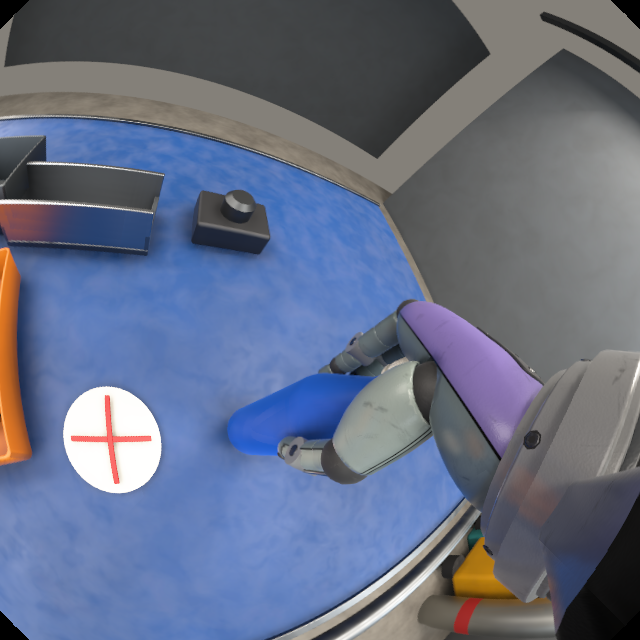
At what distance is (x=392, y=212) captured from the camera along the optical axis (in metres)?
3.276

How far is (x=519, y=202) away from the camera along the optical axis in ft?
6.278

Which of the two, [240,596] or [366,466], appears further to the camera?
[240,596]

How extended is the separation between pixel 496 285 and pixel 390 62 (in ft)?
14.035

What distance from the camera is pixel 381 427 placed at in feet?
0.254

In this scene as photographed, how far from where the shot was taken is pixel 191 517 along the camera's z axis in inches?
7.54

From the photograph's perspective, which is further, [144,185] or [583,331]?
[583,331]

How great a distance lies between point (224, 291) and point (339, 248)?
31.2 centimetres

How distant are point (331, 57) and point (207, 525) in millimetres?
5193

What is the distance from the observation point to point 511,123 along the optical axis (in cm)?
179.0

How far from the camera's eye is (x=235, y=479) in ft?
0.791

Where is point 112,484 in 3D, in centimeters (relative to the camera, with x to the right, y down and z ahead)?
(-20.0, 15.9, 15.8)

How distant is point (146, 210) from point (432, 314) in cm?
30.8

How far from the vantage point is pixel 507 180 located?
198.4cm

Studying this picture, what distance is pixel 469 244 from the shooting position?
2418mm

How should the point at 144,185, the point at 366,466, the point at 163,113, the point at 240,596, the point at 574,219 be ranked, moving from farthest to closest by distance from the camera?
the point at 163,113 → the point at 574,219 → the point at 144,185 → the point at 240,596 → the point at 366,466

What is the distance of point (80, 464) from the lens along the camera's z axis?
0.480 ft

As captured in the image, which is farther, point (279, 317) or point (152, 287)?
point (279, 317)

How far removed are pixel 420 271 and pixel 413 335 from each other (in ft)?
10.238

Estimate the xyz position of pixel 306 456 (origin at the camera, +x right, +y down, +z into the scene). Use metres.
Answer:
(-0.006, 0.065, 0.112)

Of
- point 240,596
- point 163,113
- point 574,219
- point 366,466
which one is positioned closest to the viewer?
point 366,466

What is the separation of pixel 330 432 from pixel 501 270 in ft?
9.043

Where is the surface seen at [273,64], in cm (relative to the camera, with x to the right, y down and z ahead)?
(-74.2, -407.7, 268.1)
